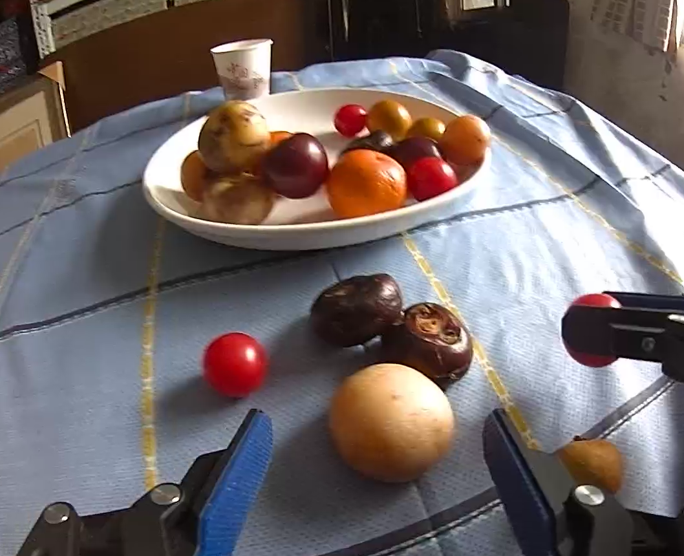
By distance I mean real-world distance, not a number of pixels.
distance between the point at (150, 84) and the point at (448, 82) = 99.1 cm
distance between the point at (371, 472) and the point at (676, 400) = 16.2 cm
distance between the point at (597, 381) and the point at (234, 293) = 19.6 cm
